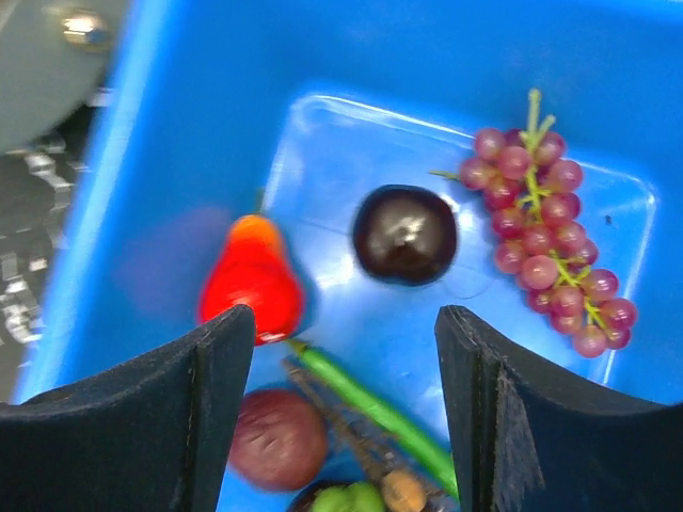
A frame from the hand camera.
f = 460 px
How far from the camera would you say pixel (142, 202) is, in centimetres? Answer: 20.2 cm.
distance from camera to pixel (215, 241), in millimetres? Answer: 269 mm.
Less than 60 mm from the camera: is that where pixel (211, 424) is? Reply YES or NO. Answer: NO.
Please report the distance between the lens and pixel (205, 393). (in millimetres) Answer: 105 mm.
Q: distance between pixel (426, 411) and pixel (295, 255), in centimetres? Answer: 12.9 cm.
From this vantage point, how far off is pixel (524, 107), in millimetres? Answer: 257 mm.
